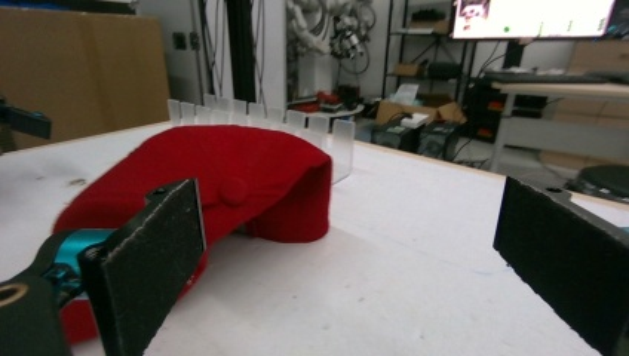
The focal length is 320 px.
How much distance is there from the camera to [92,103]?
66.96 inches

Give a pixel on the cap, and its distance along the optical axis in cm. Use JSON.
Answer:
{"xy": [238, 178], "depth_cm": 18.6}

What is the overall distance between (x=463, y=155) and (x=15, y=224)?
254.0cm

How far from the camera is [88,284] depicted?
54mm

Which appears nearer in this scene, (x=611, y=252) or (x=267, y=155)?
(x=611, y=252)

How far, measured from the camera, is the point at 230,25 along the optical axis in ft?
4.308

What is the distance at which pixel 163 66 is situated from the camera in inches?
75.11

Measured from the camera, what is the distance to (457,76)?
9.344ft

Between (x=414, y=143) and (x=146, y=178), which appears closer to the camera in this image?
(x=146, y=178)

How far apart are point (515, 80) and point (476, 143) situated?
1591 mm

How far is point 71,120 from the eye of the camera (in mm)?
1659

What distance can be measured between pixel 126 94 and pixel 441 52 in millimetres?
2729

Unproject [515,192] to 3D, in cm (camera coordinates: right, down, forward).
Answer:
(5.3, 0.4, 8.5)

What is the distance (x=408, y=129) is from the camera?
1.707 metres

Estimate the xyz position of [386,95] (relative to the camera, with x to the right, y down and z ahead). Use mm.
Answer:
(784, -887, 3495)

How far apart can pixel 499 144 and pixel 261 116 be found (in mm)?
1654

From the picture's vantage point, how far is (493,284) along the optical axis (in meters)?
0.229

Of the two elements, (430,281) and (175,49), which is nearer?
(430,281)
